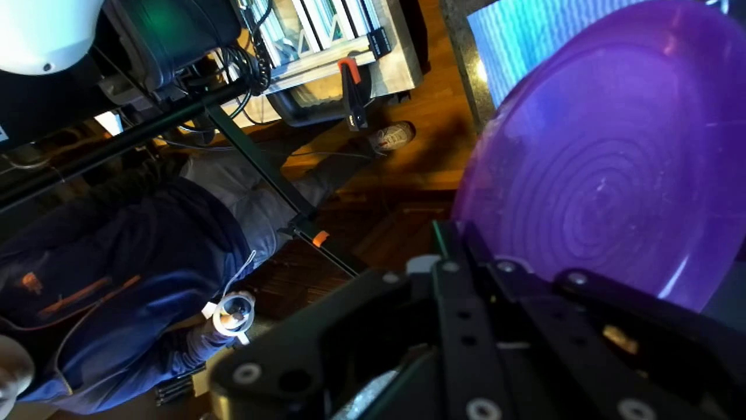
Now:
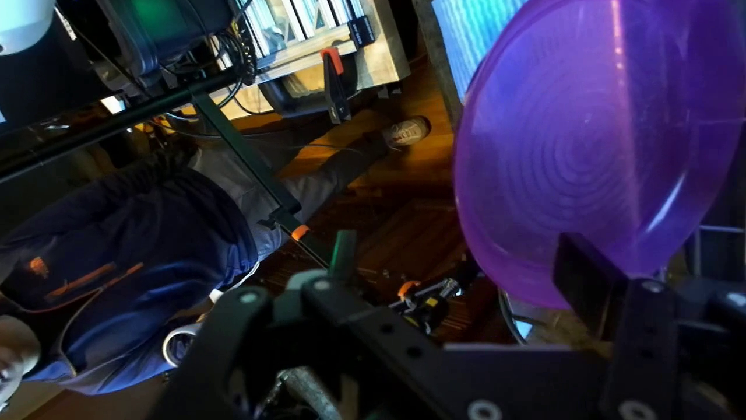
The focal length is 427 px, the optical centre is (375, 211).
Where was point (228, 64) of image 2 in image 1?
[234, 76]
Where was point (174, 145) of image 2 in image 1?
[165, 156]
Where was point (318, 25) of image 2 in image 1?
[335, 37]
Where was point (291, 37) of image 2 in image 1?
[305, 49]
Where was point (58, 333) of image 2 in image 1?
[53, 351]
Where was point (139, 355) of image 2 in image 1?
[137, 369]
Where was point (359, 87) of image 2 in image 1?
[372, 96]
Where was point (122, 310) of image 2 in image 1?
[120, 324]
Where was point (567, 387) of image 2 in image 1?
on the gripper
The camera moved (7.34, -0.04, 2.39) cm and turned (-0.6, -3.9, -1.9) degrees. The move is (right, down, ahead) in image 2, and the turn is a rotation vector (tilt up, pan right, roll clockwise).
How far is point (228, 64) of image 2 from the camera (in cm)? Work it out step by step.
In image 1: (234, 76)
Lens distortion: small
Corrected for the turn = (234, 76) rotated by (0.6, 3.9, 1.9) degrees = (270, 70)
Parallax in x = 270 - 228 = 42 px
Pixels from centre = 270 - 375 = -105 px
Depth = (focal length · move right - pixels from centre · move ahead) / parallax = (427 · 7.34 - (-105) · 2.39) / 42 = (3134.18 - (-250.95)) / 42 = 3385.13 / 42 = 80.6 cm
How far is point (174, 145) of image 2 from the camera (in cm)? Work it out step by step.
In image 1: (165, 156)
Lens distortion: small
Corrected for the turn = (165, 156) rotated by (0.6, 3.9, 1.9) degrees = (202, 147)
Parallax in x = 202 - 174 = 28 px
Pixels from centre = 202 - 375 = -173 px
Depth = (focal length · move right - pixels from centre · move ahead) / parallax = (427 · 7.34 - (-173) · 2.39) / 28 = (3134.18 - (-413.47)) / 28 = 3547.65 / 28 = 126.7 cm
